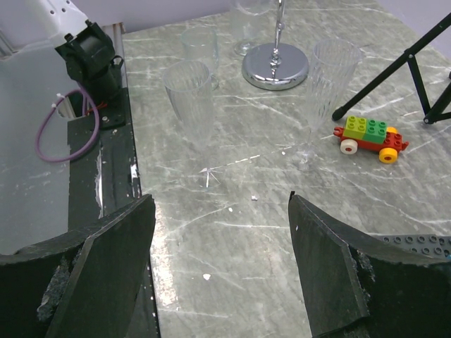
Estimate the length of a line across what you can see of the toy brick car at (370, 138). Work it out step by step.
Real size ≈ 11.9 cm
Edges: (334, 130), (405, 147)
Apparent size = √((405 − 334)² + (147 − 130)²) = 73 px
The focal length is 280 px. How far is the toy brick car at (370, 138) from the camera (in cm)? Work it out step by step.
Depth = focal length × real size / apparent size = 280 × 11.9 / 73 = 45.6 cm
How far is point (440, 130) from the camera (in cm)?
50.3
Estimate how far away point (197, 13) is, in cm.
80.3
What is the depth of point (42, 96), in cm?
61.4
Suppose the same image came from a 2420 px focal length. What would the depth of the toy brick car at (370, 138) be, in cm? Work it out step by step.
Depth = focal length × real size / apparent size = 2420 × 11.9 / 73 = 394.5 cm
